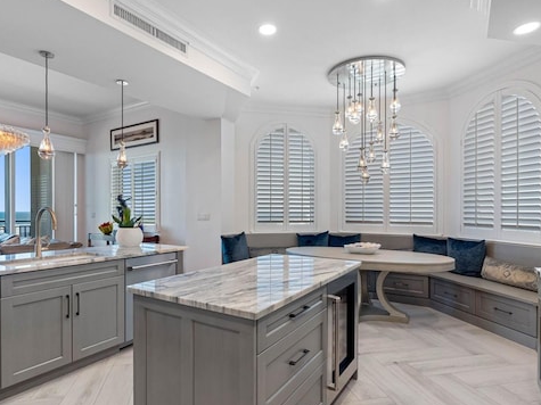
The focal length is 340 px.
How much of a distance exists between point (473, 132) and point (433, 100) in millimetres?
808

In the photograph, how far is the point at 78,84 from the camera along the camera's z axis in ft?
16.0

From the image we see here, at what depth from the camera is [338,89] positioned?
15.9ft

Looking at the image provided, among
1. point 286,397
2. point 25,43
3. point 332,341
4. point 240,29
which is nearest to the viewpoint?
point 286,397

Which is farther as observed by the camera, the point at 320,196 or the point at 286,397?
the point at 320,196

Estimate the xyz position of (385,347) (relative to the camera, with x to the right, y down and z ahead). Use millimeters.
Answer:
(1097, 1388, 3348)

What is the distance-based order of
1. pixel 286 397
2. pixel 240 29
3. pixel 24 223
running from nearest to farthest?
pixel 286 397
pixel 240 29
pixel 24 223

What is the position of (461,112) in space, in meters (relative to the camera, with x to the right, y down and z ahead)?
(2.59, -1.23, 4.76)

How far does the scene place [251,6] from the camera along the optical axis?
2760mm

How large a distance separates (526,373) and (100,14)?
4231 mm

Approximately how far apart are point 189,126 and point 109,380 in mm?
3678

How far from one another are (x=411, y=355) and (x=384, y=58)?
119 inches

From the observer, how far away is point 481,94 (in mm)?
4462

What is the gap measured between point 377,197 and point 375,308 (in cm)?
184

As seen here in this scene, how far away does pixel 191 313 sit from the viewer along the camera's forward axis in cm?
158

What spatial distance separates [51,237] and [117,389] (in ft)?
16.1

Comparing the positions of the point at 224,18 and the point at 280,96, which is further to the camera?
the point at 280,96

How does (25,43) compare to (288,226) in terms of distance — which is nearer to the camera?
(25,43)

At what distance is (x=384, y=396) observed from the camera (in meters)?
2.49

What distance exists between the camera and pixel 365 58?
12.5ft

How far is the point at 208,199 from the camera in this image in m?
5.13

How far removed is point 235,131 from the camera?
549 cm

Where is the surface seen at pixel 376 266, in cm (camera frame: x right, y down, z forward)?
(113, 69, 373)
